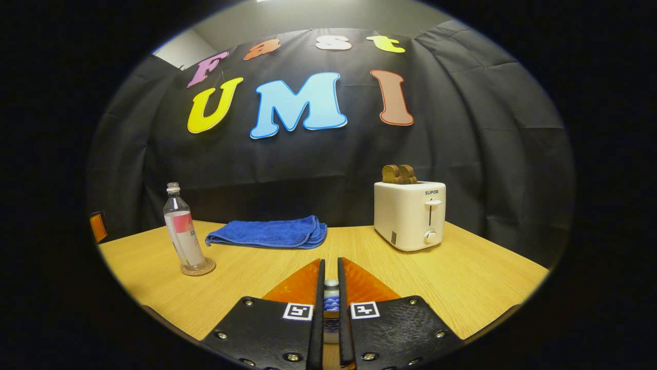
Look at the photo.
[request] Check whether the point at column 194, row 156 lies at a greater depth than the point at column 220, row 265. Write 1 for yes and 0 for no.
[reply] 1
[request] What's the z-distance of the point at column 284, row 186 from the camera?
[reply] About 53.6 cm
[request] Could you estimate how far the point at column 408, row 176 is from the camera?
[reply] About 36.9 cm
[request] does the point at column 376, row 289 exceed 3.6 cm in distance from the camera
Write 1 for yes and 0 for no.
[reply] 1
[request] Which is further into the scene, the point at column 252, row 179 or the point at column 233, row 284?
[reply] The point at column 252, row 179
[request] Could you tell me how far apart the point at column 408, row 176 and the point at column 220, row 265 really are?
[reply] About 49.5 cm
